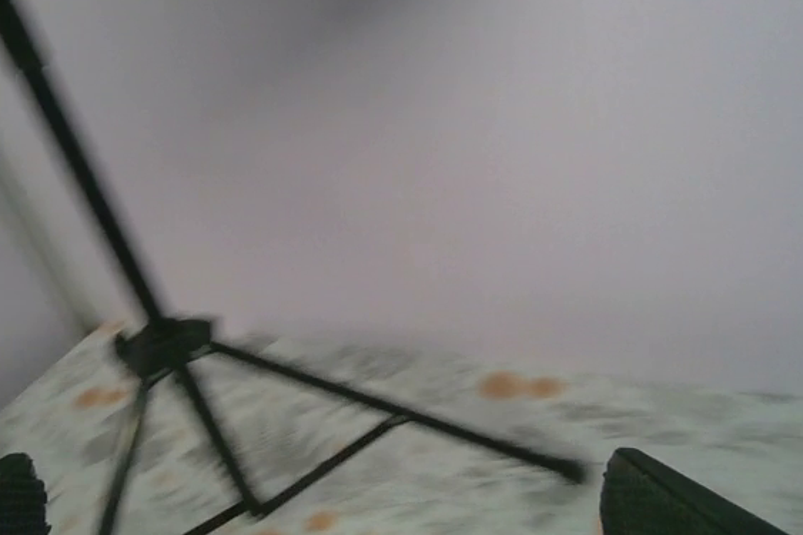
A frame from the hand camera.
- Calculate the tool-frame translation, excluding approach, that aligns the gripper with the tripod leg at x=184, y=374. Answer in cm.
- You'd move 9.9 centimeters left and 17.3 centimeters down.
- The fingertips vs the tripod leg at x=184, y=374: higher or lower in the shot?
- The fingertips are lower in the shot.
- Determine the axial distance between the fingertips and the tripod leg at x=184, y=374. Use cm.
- Looks like 27.7 centimeters.
